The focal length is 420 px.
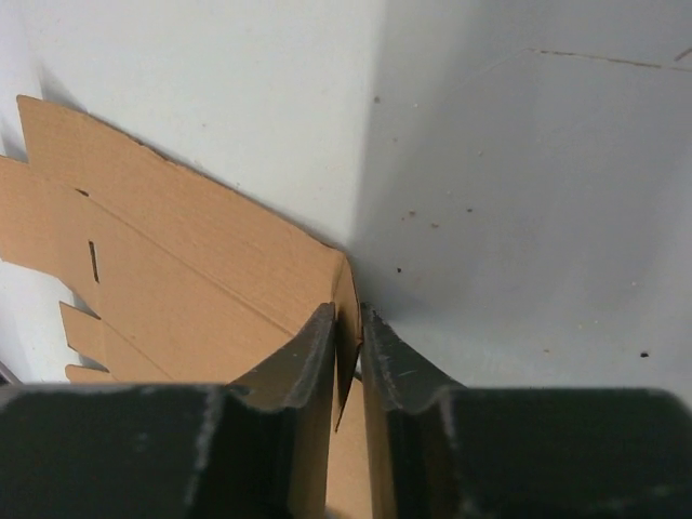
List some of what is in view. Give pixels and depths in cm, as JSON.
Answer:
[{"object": "sheet", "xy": [185, 281], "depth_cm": 21.3}]

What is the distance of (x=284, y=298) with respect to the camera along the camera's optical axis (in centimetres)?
17.6

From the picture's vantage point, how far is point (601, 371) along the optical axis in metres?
0.116

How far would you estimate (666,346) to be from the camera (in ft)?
0.345

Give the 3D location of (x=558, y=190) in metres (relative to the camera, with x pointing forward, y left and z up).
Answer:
(0.108, -0.053, 0.018)

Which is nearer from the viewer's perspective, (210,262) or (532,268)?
(532,268)

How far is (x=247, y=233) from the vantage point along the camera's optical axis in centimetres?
17.5

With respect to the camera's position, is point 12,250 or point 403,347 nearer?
point 403,347

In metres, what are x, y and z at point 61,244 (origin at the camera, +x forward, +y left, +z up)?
(0.281, 0.195, 0.012)

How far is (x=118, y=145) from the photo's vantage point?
208 millimetres

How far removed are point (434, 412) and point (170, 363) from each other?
249 mm

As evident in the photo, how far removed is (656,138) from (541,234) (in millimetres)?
33

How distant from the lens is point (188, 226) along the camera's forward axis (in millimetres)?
196

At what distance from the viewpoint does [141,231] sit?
221 mm

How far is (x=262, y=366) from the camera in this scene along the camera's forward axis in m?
0.089

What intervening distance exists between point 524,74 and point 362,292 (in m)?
0.086

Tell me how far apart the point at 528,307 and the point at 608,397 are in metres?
0.094

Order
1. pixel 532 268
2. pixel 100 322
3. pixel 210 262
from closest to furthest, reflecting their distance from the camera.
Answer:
pixel 532 268, pixel 210 262, pixel 100 322
